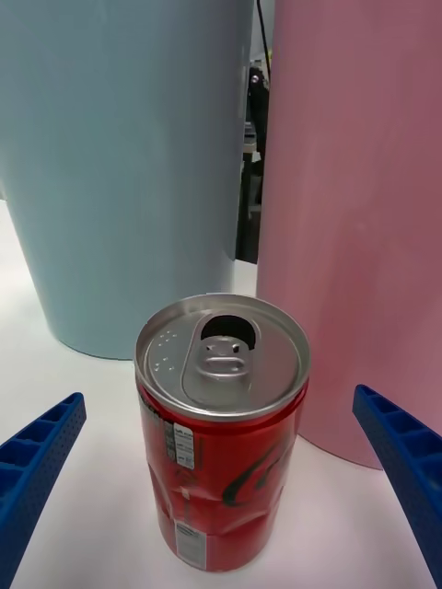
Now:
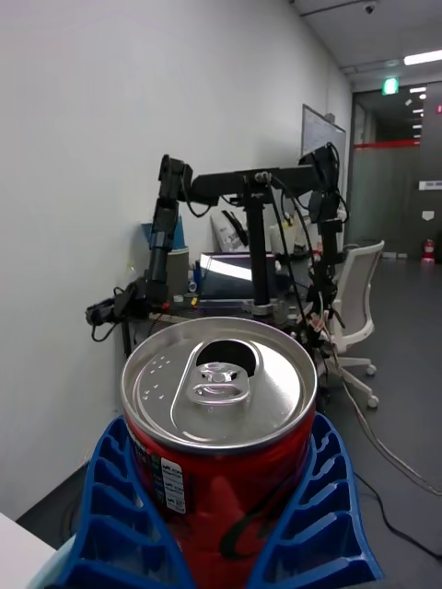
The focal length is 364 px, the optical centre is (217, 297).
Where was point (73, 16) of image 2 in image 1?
out of view
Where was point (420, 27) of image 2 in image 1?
out of view
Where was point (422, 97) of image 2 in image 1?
out of view
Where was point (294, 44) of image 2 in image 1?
out of view
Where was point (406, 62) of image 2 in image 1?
out of view
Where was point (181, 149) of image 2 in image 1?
out of view
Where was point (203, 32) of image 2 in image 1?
out of view
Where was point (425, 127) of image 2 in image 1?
out of view
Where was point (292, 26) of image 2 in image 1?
out of view
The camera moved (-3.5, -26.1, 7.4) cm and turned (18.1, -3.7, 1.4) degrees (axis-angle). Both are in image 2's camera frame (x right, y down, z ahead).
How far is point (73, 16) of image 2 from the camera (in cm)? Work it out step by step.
In image 1: out of view, so can't triangulate
Depth by eye ≈ 132.8 cm
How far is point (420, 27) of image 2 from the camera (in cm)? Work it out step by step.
In image 1: out of view, so can't triangulate
Depth by eye ≈ 394.2 cm
